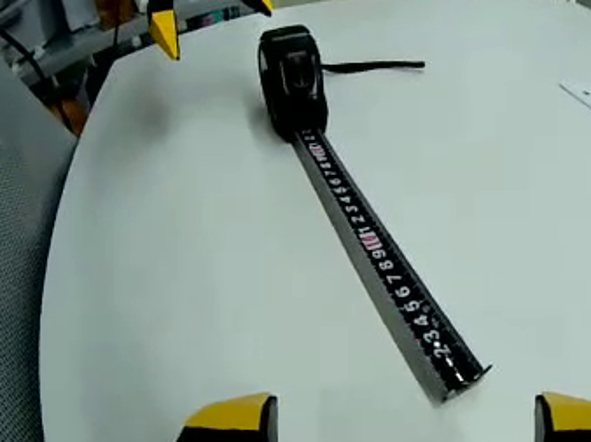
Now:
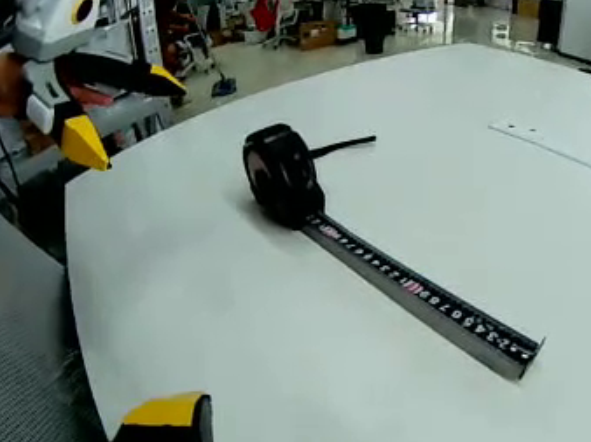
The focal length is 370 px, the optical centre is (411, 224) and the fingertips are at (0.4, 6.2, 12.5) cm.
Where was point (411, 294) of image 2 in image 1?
[363, 250]
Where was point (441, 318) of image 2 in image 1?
[382, 292]
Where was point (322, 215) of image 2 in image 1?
[320, 133]
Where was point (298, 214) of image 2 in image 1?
[289, 125]
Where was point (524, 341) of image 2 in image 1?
[468, 357]
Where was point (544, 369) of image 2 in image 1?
[481, 401]
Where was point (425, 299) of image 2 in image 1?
[376, 261]
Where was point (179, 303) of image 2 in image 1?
[149, 193]
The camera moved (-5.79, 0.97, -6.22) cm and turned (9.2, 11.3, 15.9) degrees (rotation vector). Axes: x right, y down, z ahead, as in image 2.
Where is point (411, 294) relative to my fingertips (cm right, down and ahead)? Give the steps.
In image 1: (363, 250)
Lens distortion: small
Without the rotation = (363, 250) rotated by (-9.2, -11.3, -15.9) degrees = (303, 337)
Disparity in x = 303 − 411 = -108 px
Pixels from centre = 303 − 411 = -108 px
Depth = (focal length × move right − pixels from centre × move ahead) ÷ disparity = (370 × (-5.79) − (-108) × (-6.22)) ÷ (-108) = (-2142.3 − 671.76) ÷ (-108) = -2814.06 ÷ (-108) = 26.1 cm
Right of the camera = (x − centre x) × depth ÷ focal length = (411 − 411) × 26.1 ÷ 370 = 0.0 cm
Down from the camera = (y − centre y) × depth ÷ focal length = (294 − 224) × 26.1 ÷ 370 = 4.9 cm
From the fingertips = (right, down, depth) − fingertips = (0.0, 4.9, 26.1) − (0.4, 6.2, 12.5) = (-0.4, -1.3, 13.6) cm
Between the fingers? no
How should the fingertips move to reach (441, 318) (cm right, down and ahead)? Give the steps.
In image 1: (382, 292)
Lens distortion: small
Without the rotation = (382, 292) rotated by (-9.2, -11.3, -15.9) degrees = (334, 375)
Disparity in x = 334 − 441 = -107 px
Pixels from centre = 334 − 411 = -77 px
Depth = (focal length × move right − pixels from centre × move ahead) ÷ disparity = (370 × (-5.79) − (-77) × (-6.22)) ÷ (-107) = (-2142.3 − 478.94) ÷ (-107) = -2621.24 ÷ (-107) = 24.5 cm
Right of the camera ≈ 2.0 cm
Down from the camera ≈ 6.4 cm
From the fingertips = (right, down, depth) − fingertips = (2.0, 6.4, 24.5) − (0.4, 6.2, 12.5) = (1.6, 0.2, 12.0) cm
Between the fingers? no
